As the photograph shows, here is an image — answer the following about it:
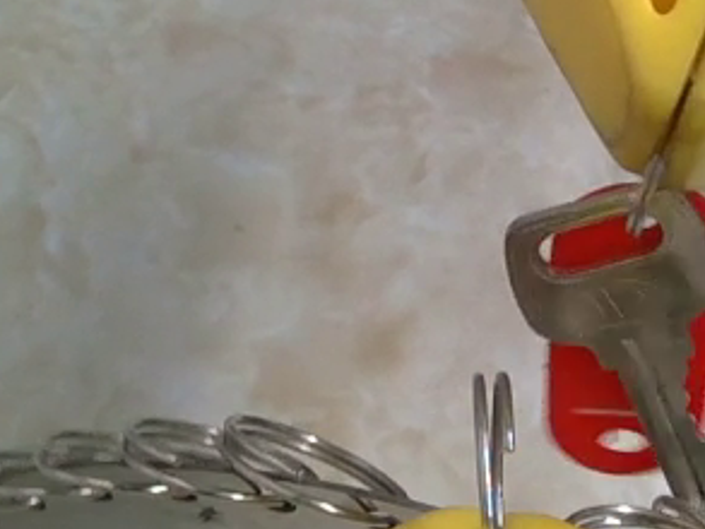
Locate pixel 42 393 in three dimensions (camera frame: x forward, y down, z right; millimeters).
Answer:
(334, 42, -102)

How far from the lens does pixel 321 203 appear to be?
0.397m

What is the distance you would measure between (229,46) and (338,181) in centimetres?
10.1

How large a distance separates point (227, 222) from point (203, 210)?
0.012m

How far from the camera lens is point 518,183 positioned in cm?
41.1

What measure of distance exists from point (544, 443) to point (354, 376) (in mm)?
71

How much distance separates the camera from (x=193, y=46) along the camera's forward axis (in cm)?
45.7

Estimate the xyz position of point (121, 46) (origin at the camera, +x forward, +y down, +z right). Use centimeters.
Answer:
(45.4, -10.2, -10.6)

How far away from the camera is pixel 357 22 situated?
479mm

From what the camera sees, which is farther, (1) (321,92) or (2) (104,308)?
(1) (321,92)

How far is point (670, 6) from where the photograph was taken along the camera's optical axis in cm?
8.6

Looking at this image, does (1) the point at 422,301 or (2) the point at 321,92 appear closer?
(1) the point at 422,301

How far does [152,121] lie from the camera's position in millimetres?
423

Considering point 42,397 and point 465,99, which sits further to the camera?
point 465,99

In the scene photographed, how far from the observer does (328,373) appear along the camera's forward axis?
0.343 m

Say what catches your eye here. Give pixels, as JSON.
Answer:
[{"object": "red-tagged key", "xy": [621, 296]}]

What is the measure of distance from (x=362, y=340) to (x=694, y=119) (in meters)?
0.274

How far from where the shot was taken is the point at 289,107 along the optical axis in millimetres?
434
